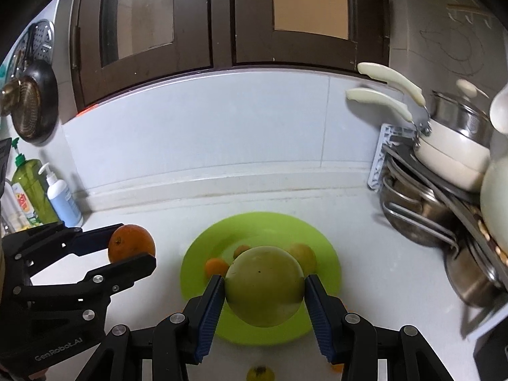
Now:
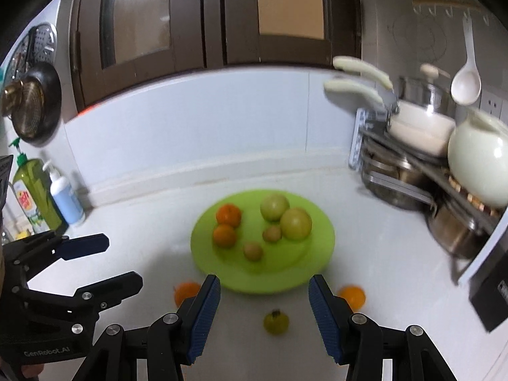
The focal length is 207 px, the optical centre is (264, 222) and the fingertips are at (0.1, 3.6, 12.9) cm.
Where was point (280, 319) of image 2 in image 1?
[265, 376]
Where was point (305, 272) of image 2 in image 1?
[299, 325]
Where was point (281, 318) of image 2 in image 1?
[266, 375]
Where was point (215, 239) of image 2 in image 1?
[207, 272]
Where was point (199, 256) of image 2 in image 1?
[189, 285]
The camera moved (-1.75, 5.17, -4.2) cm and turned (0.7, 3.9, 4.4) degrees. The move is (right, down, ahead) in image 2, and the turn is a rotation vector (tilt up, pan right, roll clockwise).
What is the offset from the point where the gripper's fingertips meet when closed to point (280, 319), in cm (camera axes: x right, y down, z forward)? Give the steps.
In image 1: (265, 376)
Lens distortion: too large to triangulate
Depth ≈ 20.6 cm
Right of the camera ≈ 1.7 cm
Down from the camera ≈ 10.4 cm
Offset = (right, down, depth) - fingertips = (1.7, 10.4, 20.6) - (0.1, 3.6, 12.9) = (1.6, 6.8, 7.7) cm
Would closing now pinch that exact spot? no
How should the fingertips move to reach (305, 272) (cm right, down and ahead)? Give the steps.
In image 1: (299, 325)
Lens distortion: too large to triangulate
Depth ≈ 26.1 cm
Right of the camera ≈ 5.3 cm
Down from the camera ≈ 6.4 cm
Offset = (right, down, depth) - fingertips = (5.3, 6.4, 26.1) - (0.1, 3.6, 12.9) = (5.2, 2.8, 13.2) cm
Would closing now pinch that exact spot? no
